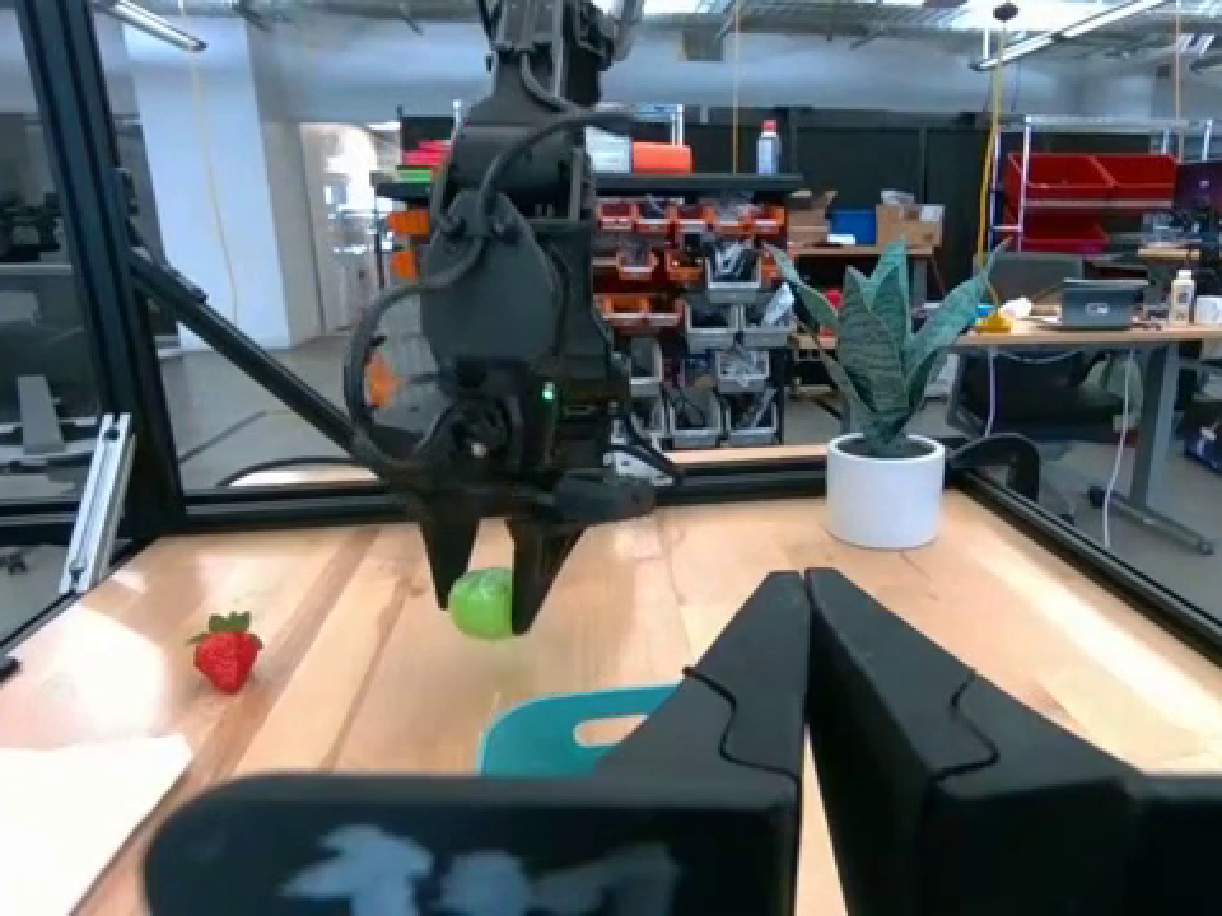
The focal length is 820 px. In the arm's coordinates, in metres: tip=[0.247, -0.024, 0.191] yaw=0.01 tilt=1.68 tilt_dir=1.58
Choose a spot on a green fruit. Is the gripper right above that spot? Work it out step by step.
Green fruit: pixel (479, 594)
Spot straight below the gripper: below the image
Gap right in the image ≈ -0.158 m
Gap up in the image ≈ 0.350 m
Image right, in the arm's axes = (cos(yaw), sin(yaw)) = (cos(0.01), sin(0.01)) = (1.000, 0.010)
Image up, in the arm's axes = (-sin(yaw), cos(yaw)) = (-0.010, 1.000)
Move = gap right × image right + gap up × image up = -0.158 × (1.000, 0.010) + 0.350 × (-0.010, 1.000) = (-0.162, 0.348) m
Target = tip + move = (0.247, -0.024) + (-0.162, 0.348) = (0.085, 0.324) m
Distance to move = √((-0.162)² + 0.348²) = 0.384 m
Lined up (within 0.02 m)? 0.384 ≥ 0.02, so no
